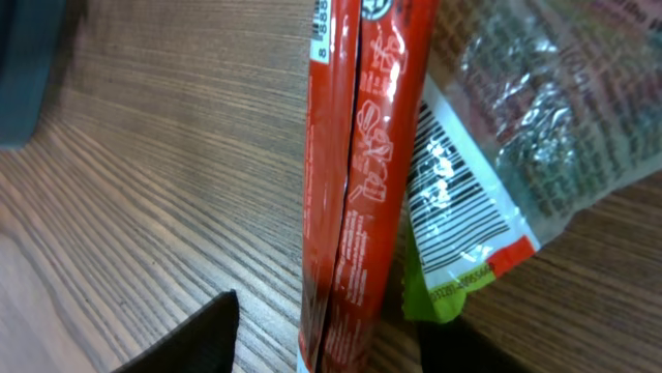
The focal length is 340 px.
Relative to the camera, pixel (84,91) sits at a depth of 23.0 centimetres.
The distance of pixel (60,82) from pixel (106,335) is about 18.8 centimetres.
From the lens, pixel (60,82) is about 25.0 centimetres away.
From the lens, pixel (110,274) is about 19.9 centimetres away.
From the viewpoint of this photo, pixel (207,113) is 16.7 centimetres away.
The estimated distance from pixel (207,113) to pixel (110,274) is 11.7 centimetres.
